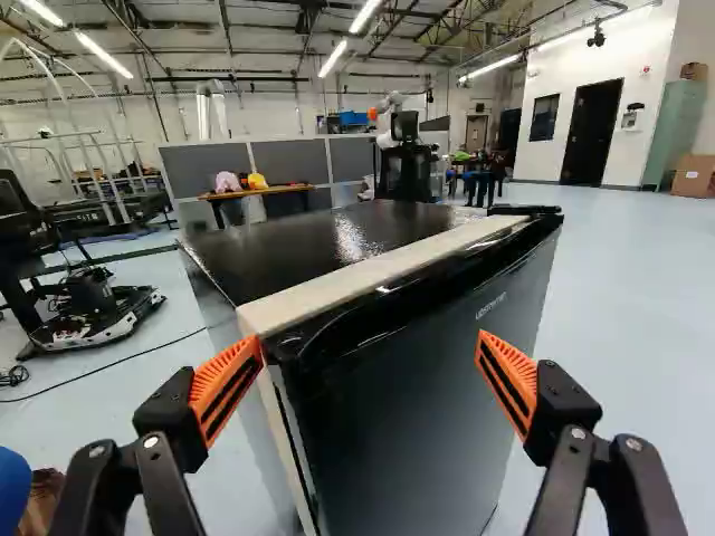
> Measure the straight-line distance from the door seen at column 419, row 390 to the glossy black boxy fridge seen at column 295, row 252. Use meters.
0.19 m
> Tell me how far it is between the point at column 583, row 191 and the point at column 638, row 300. Use meters.
4.87 m
> What's the depth to the door seen at column 419, row 390? Use meters.
0.23 m
> depth of the glossy black boxy fridge seen at column 295, row 252
Use meters.
0.30 m
> farther from camera: the point at column 261, row 144 or the point at column 604, row 19?
the point at column 604, row 19
> Is it the case that the point at column 554, row 337 is closer to the camera than the point at column 583, row 191? Return a boolean.
true
